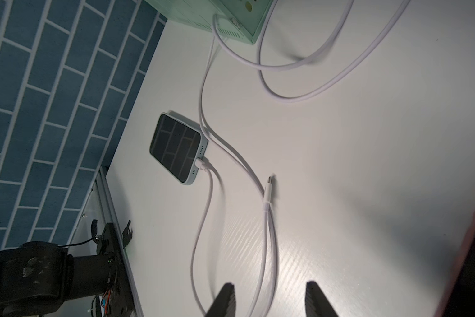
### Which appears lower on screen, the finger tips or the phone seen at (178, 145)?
The finger tips.

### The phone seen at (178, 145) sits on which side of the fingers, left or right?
left

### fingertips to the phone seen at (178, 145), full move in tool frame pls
Left 0.127 m, down 0.021 m, forward 0.226 m.

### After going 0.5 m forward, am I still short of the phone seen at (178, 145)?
No.

